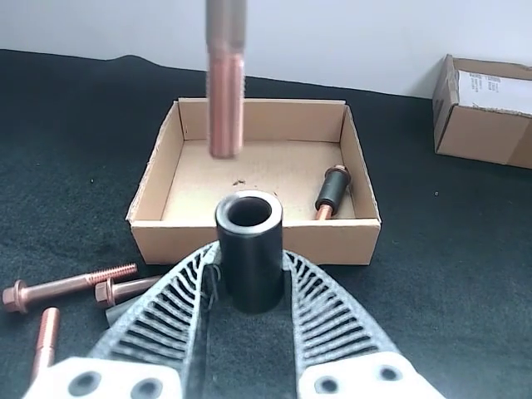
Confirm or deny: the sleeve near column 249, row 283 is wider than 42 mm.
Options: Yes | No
No
